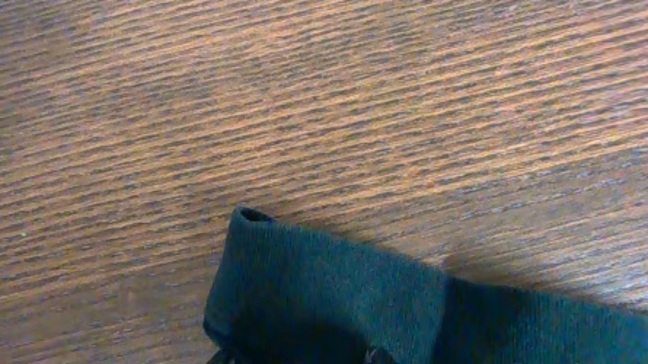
[request] Say the depth of pixel (587, 128).
(A) 6.0cm (B) 17.9cm (C) 30.9cm (D) 10.4cm
[reply] (D)
[request] What's the spatial distance between pixel (440, 102) and pixel (479, 54)? [cm]
[reply] 1.4cm
[request] Estimate depth: pixel (9, 173).
(A) 10.9cm (B) 16.7cm
[reply] (A)
[request] How far away does pixel (440, 102) sit from the point where this was shot?
(A) 25.7cm (B) 10.7cm (C) 16.5cm
[reply] (B)
[request] Depth of pixel (163, 302) from the viewer?
(A) 20.0cm (B) 10.2cm (C) 28.1cm (D) 14.3cm
[reply] (B)
[request] Estimate how far pixel (587, 128) lies from pixel (163, 302) in the physical scene.
(A) 10.0cm (B) 21.6cm (C) 101.2cm (D) 46.7cm
[reply] (A)
[request] If I drew a straight line from pixel (468, 232) to pixel (230, 123), how long would it be?
(A) 8.9cm (B) 5.8cm
[reply] (B)
[request] Distance of pixel (479, 54) from the lens?
(A) 18.6cm (B) 3.6cm (C) 10.8cm (D) 6.3cm
[reply] (C)
